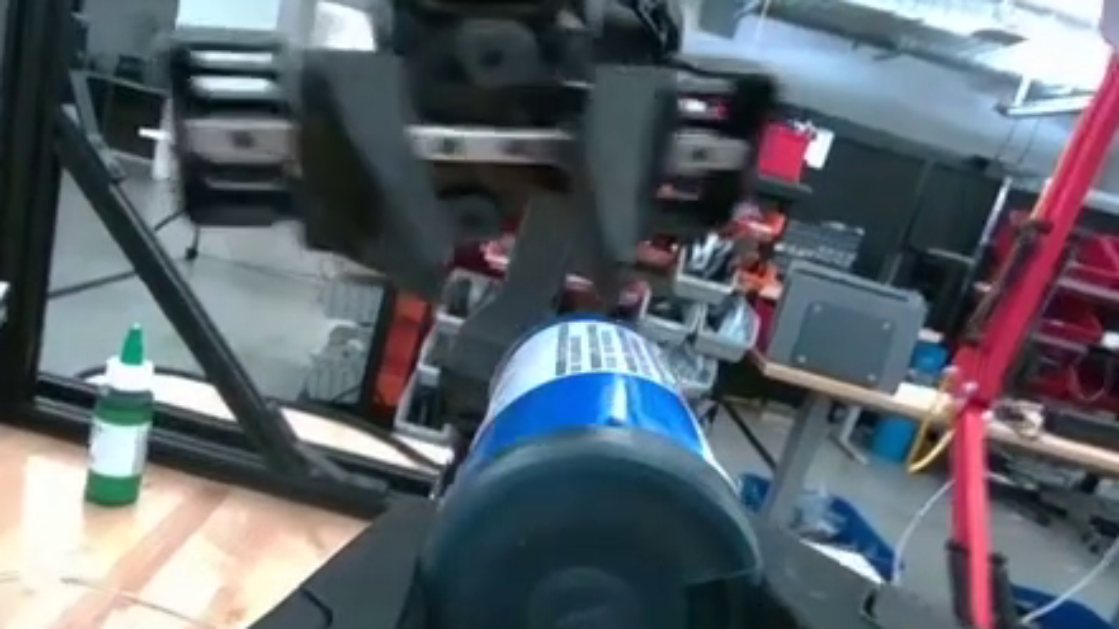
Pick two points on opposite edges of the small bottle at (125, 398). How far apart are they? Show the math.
Physical size ~ 11.9 cm
Edges: (107, 506), (138, 326)
Size in pixels = sqrt((138 - 107)**2 + (506 - 326)**2) = 183 px
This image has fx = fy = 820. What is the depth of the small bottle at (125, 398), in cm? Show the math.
Depth = focal length * physical size / size in pixels = 820 * 11.9 / 183 = 53.3 cm
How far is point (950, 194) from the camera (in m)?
3.693
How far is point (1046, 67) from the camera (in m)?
4.165
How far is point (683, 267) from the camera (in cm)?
202.3
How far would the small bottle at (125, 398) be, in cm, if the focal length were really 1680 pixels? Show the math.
Depth = focal length * physical size / size in pixels = 1680 * 11.9 / 183 = 109.2 cm
